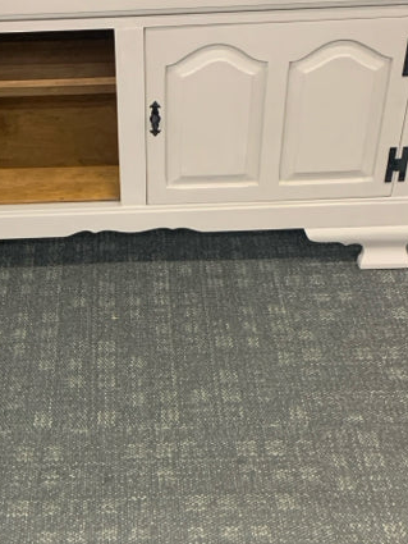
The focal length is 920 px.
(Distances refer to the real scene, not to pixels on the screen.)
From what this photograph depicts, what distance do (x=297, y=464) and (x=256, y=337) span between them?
331mm

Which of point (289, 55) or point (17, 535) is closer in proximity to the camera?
point (17, 535)

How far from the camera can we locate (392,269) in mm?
2070

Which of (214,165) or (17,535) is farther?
(214,165)

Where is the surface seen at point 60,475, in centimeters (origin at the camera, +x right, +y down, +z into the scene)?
(-25, 35, 158)

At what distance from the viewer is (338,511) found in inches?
60.9

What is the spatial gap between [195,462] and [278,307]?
46cm

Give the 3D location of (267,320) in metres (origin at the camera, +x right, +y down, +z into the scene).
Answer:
(0.13, 0.10, 1.92)

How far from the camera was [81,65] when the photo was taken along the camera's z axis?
190 cm

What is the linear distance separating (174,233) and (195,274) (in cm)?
15

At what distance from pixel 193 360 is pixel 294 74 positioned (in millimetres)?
576

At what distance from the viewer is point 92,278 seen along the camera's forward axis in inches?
79.3

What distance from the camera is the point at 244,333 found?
1.88m

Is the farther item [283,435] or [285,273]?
[285,273]

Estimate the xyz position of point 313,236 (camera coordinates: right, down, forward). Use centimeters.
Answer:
(23, -7, 199)

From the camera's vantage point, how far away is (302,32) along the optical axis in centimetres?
174

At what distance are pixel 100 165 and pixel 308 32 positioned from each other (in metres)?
0.53

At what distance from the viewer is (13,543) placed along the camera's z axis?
1465 millimetres

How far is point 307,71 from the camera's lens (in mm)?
1782

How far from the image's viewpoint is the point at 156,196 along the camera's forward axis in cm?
191

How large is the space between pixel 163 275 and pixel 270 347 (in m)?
0.31
